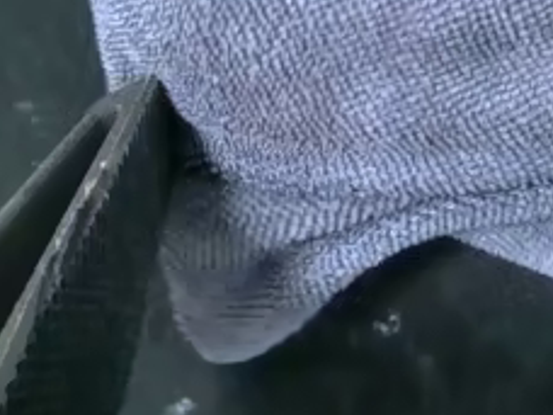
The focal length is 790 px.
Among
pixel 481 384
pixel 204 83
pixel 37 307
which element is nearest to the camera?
pixel 37 307

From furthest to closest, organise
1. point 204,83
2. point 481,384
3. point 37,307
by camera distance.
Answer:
point 481,384 → point 204,83 → point 37,307

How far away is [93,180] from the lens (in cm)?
9.8

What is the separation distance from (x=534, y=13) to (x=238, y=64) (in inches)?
1.54

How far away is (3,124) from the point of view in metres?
0.144

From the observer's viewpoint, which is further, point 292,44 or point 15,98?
point 15,98

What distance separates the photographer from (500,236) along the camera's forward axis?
0.386 ft

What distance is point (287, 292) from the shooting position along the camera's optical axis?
12.2 centimetres

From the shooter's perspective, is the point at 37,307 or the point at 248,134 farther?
the point at 248,134

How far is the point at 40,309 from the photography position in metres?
0.084

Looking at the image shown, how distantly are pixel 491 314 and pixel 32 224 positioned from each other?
0.249ft

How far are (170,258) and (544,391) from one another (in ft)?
0.218

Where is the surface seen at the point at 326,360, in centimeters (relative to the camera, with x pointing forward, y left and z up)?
(13.8, -0.9, -2.6)

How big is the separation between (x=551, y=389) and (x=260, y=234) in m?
0.058

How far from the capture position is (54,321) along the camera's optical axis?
0.283ft

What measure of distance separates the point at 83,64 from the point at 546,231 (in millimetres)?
84

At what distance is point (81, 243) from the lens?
0.092m

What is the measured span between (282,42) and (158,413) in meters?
0.072

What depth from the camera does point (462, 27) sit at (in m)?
0.096

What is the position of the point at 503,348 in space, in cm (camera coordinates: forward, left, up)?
(13.3, -3.9, -2.4)

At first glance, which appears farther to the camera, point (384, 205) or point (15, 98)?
point (15, 98)

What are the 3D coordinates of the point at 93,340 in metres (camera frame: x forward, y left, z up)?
(0.095, 0.020, -0.015)

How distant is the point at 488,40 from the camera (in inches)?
3.78
